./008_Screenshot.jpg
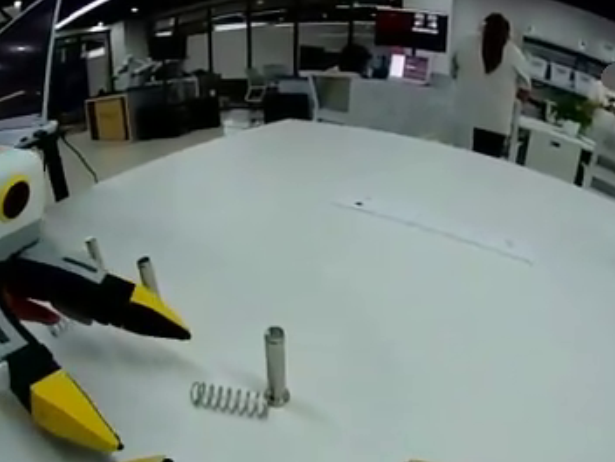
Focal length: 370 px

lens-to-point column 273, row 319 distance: 0.298 metres
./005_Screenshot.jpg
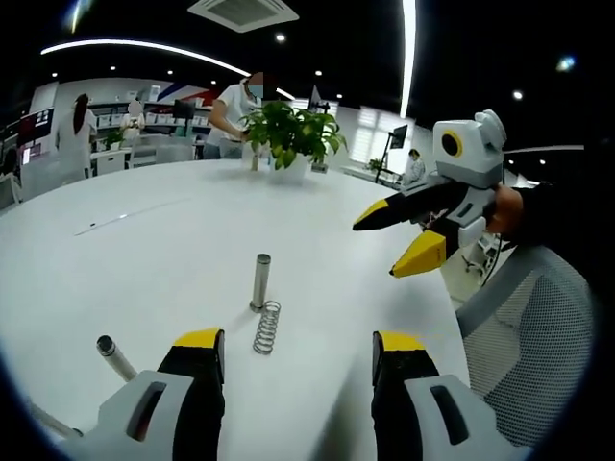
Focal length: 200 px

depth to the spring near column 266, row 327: 0.167 metres
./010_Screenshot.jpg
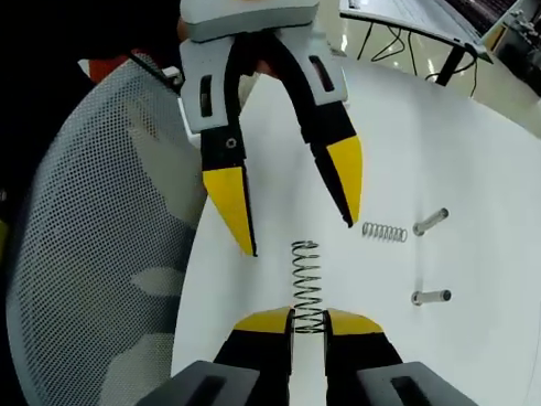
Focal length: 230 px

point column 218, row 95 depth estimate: 0.113 metres
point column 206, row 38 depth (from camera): 0.106 metres
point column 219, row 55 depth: 0.111 metres
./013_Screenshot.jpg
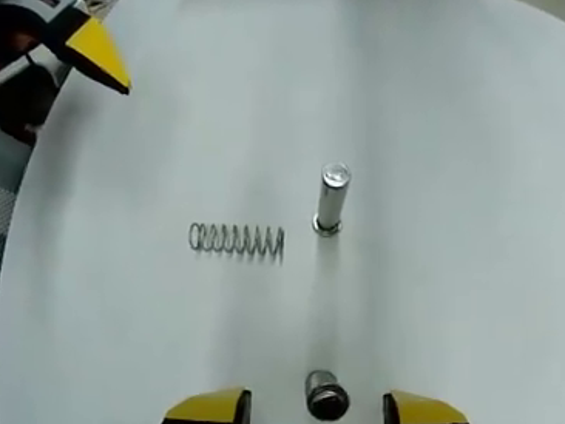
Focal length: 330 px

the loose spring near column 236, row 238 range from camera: 0.187 metres
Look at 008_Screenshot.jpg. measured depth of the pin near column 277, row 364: 0.205 metres
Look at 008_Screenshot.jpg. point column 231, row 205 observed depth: 0.518 metres
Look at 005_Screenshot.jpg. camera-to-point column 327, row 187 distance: 0.889 metres
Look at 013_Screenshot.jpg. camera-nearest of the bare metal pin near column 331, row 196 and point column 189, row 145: the bare metal pin near column 331, row 196
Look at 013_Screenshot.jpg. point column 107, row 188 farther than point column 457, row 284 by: 0.041 metres
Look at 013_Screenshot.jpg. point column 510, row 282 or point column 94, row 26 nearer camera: point column 94, row 26
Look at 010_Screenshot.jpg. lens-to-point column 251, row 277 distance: 0.238 metres
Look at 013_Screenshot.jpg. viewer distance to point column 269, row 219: 0.190 metres
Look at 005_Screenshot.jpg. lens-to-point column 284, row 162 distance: 0.677 metres
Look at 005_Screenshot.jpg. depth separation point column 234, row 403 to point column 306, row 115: 0.529 metres
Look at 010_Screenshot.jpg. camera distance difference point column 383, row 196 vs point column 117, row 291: 0.070 metres
